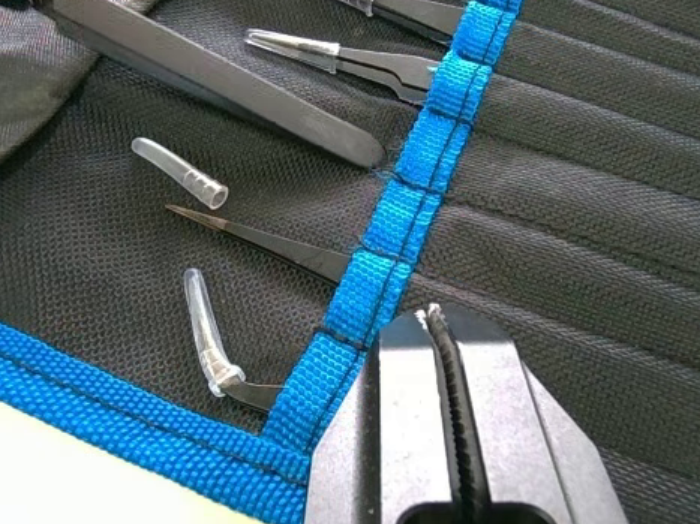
From the camera, how far is the spot at pixel x=332, y=339? Roughly is fine. 0.11 meters
Estimate depth: the spot at pixel x=613, y=165. Roughly is fine. 0.13 meters
nearer the camera? the spot at pixel x=149, y=86 or the spot at pixel x=397, y=240 The spot at pixel x=397, y=240
